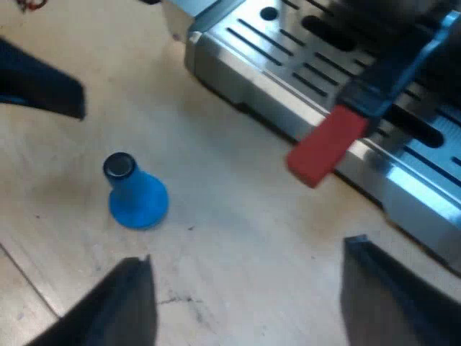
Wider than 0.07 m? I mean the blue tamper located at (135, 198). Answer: nope
